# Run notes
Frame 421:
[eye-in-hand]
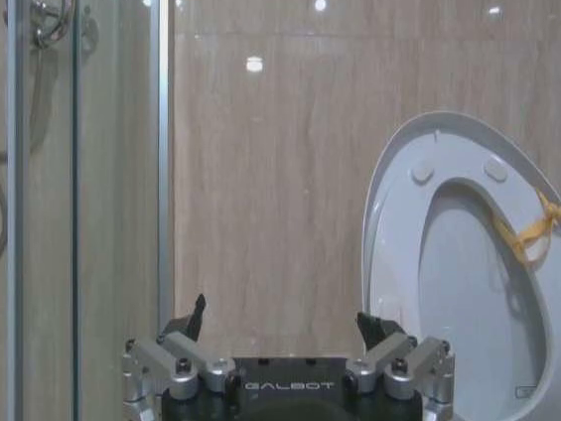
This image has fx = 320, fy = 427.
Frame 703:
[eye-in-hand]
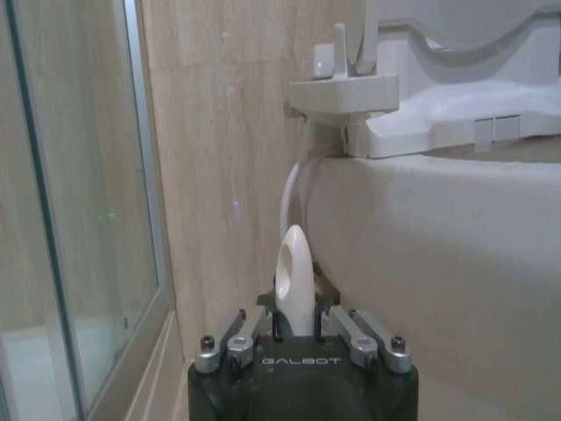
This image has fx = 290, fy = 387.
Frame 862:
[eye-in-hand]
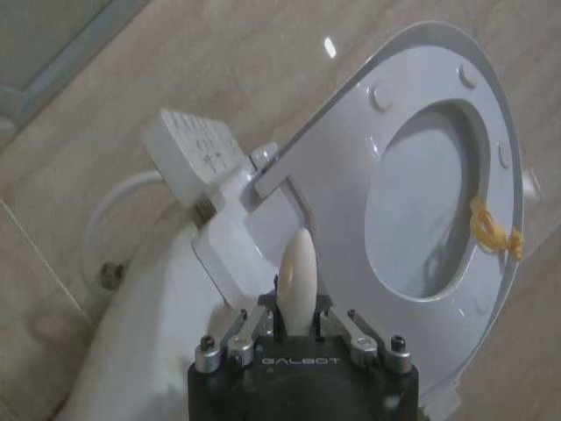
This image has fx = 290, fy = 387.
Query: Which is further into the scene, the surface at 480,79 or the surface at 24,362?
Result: The surface at 24,362.
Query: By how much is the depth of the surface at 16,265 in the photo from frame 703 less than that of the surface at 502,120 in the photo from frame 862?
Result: 235 millimeters.
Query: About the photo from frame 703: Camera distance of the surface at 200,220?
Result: 703 millimeters.
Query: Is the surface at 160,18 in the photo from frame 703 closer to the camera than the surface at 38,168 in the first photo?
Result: No.
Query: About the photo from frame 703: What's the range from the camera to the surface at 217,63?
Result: 642 millimeters.
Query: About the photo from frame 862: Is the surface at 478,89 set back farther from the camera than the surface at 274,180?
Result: Yes.
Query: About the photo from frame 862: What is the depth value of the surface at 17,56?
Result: 543 millimeters.
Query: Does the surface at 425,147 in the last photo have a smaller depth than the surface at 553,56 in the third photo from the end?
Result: Yes.
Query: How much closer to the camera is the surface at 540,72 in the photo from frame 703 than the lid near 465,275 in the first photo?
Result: 117 millimeters.
